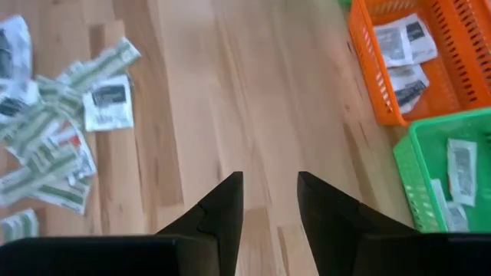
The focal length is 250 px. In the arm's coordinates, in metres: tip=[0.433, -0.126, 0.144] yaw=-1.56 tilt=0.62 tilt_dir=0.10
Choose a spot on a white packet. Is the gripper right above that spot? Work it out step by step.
White packet: at (462, 149)
Where the gripper would land: (269, 193)
Error right in the picture: about 0.194 m
Error up in the picture: about 0.042 m
Picture right, in the arm's axes = (cos(yaw), sin(yaw)) = (cos(-1.56), sin(-1.56)) = (0.011, -1.000)
Picture up, in the arm's axes = (-sin(yaw), cos(yaw)) = (1.000, 0.011)
Move = error right * picture right + error up * picture up = 0.194 * (0.011, -1.000) + 0.042 * (1.000, 0.011) = (0.044, -0.194) m
Goal = tip + move = (0.433, -0.126) + (0.044, -0.194) = (0.477, -0.320) m
Length of the move = sqrt(0.044^2 + (-0.194)^2) = 0.199 m
Lined up (within 0.02 m)? 0.199 >= 0.02, so no
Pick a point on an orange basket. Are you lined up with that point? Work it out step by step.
Orange basket: at (456, 18)
Where the gripper would land: (269, 193)
Error right in the picture: about 0.191 m
Error up in the picture: about 0.171 m
Picture right, in the arm's axes = (cos(yaw), sin(yaw)) = (cos(-1.56), sin(-1.56)) = (0.011, -1.000)
Picture up, in the arm's axes = (-sin(yaw), cos(yaw)) = (1.000, 0.011)
Move = error right * picture right + error up * picture up = 0.191 * (0.011, -1.000) + 0.171 * (1.000, 0.011) = (0.173, -0.189) m
Goal = tip + move = (0.433, -0.126) + (0.173, -0.189) = (0.606, -0.315) m
Length of the move = sqrt(0.173^2 + (-0.189)^2) = 0.256 m
Lined up (within 0.02 m)? 0.256 >= 0.02, so no
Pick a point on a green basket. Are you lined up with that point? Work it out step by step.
Green basket: at (420, 150)
Where the gripper would land: (269, 193)
Error right in the picture: about 0.120 m
Error up in the picture: about 0.031 m
Picture right, in the arm's axes = (cos(yaw), sin(yaw)) = (cos(-1.56), sin(-1.56)) = (0.011, -1.000)
Picture up, in the arm's axes = (-sin(yaw), cos(yaw)) = (1.000, 0.011)
Move = error right * picture right + error up * picture up = 0.120 * (0.011, -1.000) + 0.031 * (1.000, 0.011) = (0.032, -0.120) m
Goal = tip + move = (0.433, -0.126) + (0.032, -0.120) = (0.465, -0.246) m
Length of the move = sqrt(0.032^2 + (-0.120)^2) = 0.124 m
Lined up (within 0.02 m)? 0.124 >= 0.02, so no
